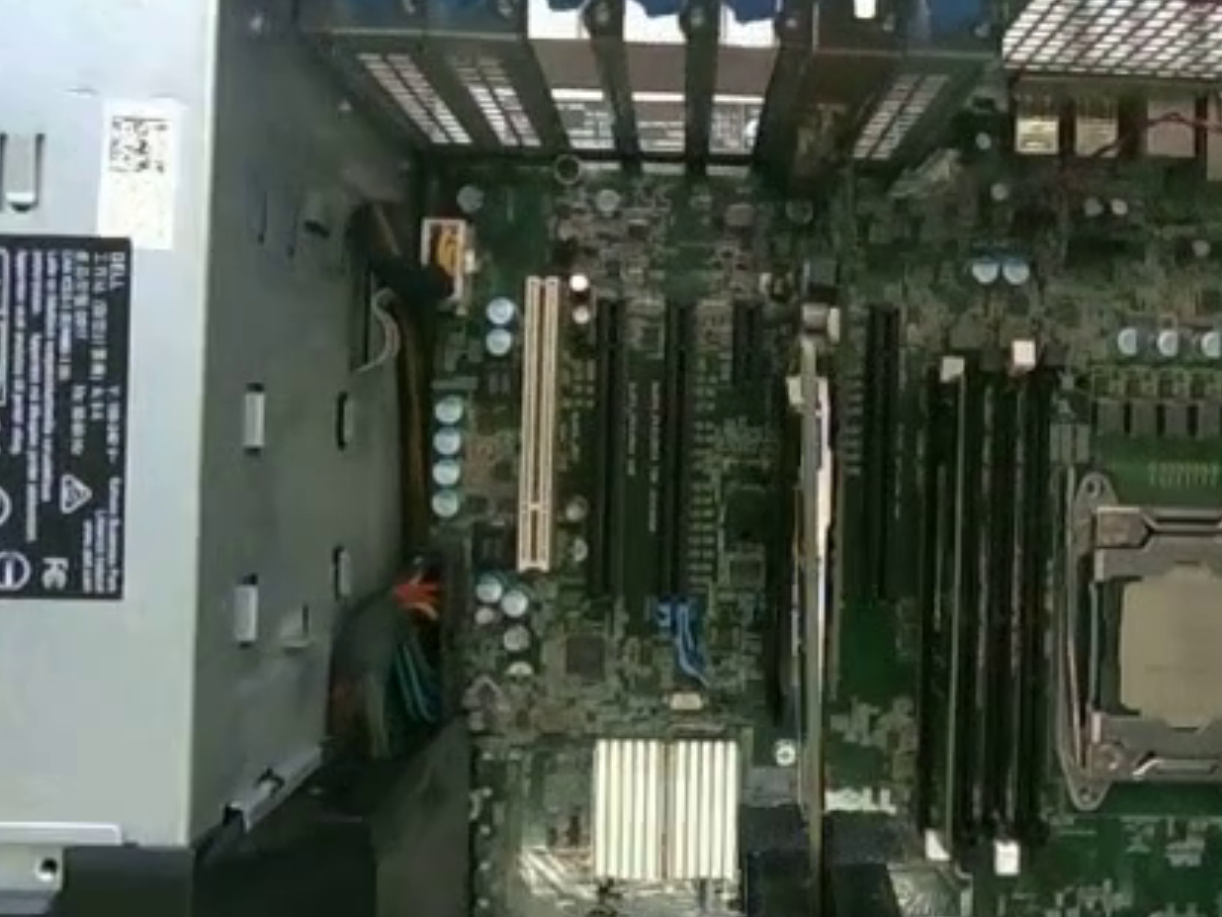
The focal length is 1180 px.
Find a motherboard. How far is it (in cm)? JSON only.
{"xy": [974, 511], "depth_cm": 35.8}
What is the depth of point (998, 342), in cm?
35.9
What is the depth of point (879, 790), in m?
0.358
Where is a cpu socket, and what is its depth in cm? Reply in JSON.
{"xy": [1178, 633], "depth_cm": 35.5}
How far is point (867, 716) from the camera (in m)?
0.358
